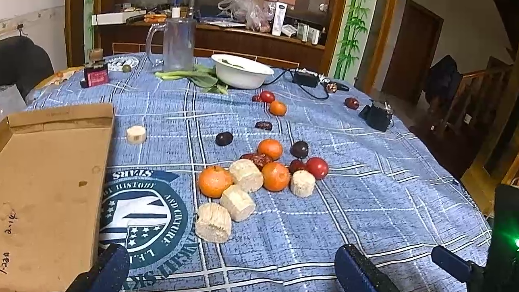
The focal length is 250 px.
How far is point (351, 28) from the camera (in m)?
1.014
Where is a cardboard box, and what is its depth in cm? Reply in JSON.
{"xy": [28, 184], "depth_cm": 22.5}
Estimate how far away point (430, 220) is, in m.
0.273
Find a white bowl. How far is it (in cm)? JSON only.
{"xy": [242, 70], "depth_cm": 49.4}
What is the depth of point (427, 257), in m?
0.221
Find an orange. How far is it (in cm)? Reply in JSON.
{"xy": [214, 181], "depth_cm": 25.7}
